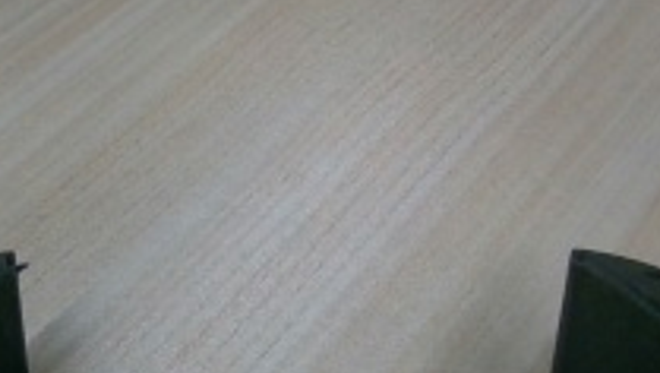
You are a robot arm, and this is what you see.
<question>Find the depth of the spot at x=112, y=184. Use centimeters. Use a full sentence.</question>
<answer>The distance from the camera to the spot at x=112, y=184 is 11.8 cm.</answer>
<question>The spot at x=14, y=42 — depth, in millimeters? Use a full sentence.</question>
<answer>In camera coordinates, the spot at x=14, y=42 has a depth of 133 mm.</answer>
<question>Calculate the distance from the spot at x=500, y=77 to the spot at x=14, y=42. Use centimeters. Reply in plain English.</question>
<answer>Straight-line distance, the spot at x=500, y=77 to the spot at x=14, y=42: 9.7 cm.</answer>
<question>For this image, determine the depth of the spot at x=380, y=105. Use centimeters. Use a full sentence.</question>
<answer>Along the camera's viewing axis, the spot at x=380, y=105 is 13.6 cm out.</answer>
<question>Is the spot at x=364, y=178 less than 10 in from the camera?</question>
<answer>Yep.</answer>
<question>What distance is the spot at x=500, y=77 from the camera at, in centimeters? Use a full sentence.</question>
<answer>The estimated depth of the spot at x=500, y=77 from the camera is 14.4 cm.</answer>
